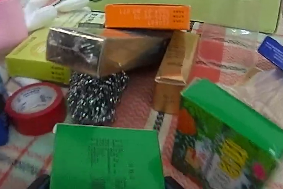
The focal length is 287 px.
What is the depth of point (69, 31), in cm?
15.8
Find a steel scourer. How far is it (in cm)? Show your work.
Pixel: (97, 97)
Endpoints: (66, 97), (120, 99)
Size in pixels = √((120 - 66)² + (99 - 97)²) = 54 px
True size ≈ 3.9 cm
Depth = focal length × true size / size in pixels = 287 × 3.9 / 54 = 20.7 cm
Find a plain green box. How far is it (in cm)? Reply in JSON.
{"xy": [106, 177], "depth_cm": 12.9}
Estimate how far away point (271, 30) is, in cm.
28.7
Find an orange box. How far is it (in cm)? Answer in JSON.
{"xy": [149, 16], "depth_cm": 20.9}
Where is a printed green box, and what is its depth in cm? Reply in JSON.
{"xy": [231, 143], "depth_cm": 12.9}
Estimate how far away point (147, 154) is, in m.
0.139
